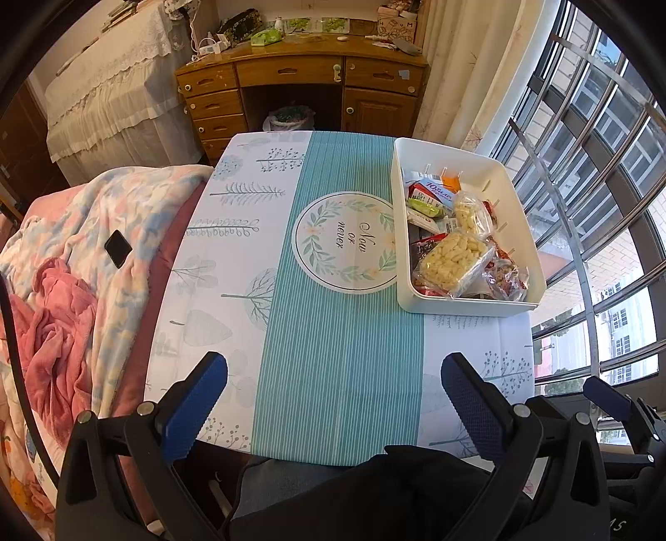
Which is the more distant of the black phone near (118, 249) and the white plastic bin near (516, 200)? black phone
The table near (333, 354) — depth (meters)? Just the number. 0.349
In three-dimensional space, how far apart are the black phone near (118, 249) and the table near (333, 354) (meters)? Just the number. 0.712
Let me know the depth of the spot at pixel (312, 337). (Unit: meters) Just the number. 0.359
